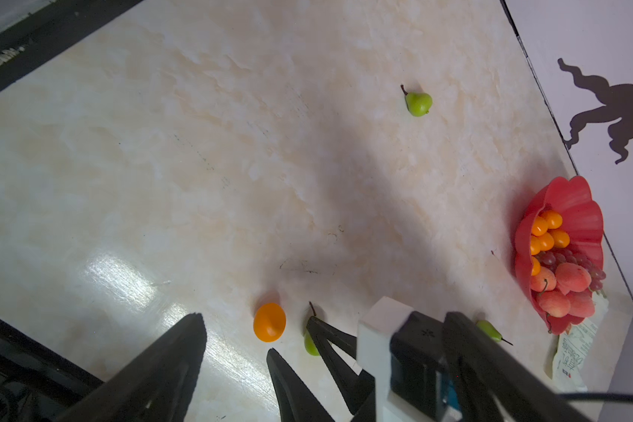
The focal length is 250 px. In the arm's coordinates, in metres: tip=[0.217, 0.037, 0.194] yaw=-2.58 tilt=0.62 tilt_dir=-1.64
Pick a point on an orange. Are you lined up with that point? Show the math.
Orange: at (268, 324)
Going straight down, the gripper lands at: (249, 242)
Gap right in the picture: about 0.016 m
Gap up in the picture: about -0.073 m
Picture right, in the arm's axes = (cos(yaw), sin(yaw)) = (cos(-2.58), sin(-2.58)) = (-0.846, -0.533)
Picture up, in the arm's axes = (-sin(yaw), cos(yaw)) = (0.533, -0.846)
Move = gap right * picture right + gap up * picture up = 0.016 * (-0.846, -0.533) + (-0.073) * (0.533, -0.846) = (-0.052, 0.053) m
New position = tip + move = (0.217, 0.037) + (-0.052, 0.053) = (0.165, 0.090) m
Distance to move = sqrt((-0.052)^2 + 0.053^2) = 0.074 m
Lined up (within 0.02 m)? 0.074 >= 0.02, so no
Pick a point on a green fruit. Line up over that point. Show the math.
Green fruit: at (419, 101)
Going straight down, the gripper lands at: (249, 242)
Gap right in the picture: about 0.210 m
Gap up in the picture: about 0.160 m
Picture right, in the arm's axes = (cos(yaw), sin(yaw)) = (cos(-2.58), sin(-2.58)) = (-0.846, -0.533)
Picture up, in the arm's axes = (-sin(yaw), cos(yaw)) = (0.533, -0.846)
Move = gap right * picture right + gap up * picture up = 0.210 * (-0.846, -0.533) + 0.160 * (0.533, -0.846) = (-0.092, -0.247) m
New position = tip + move = (0.217, 0.037) + (-0.092, -0.247) = (0.125, -0.210) m
Distance to move = sqrt((-0.092)^2 + (-0.247)^2) = 0.264 m
Lined up before moving (within 0.02 m)? 0.264 >= 0.02, so no
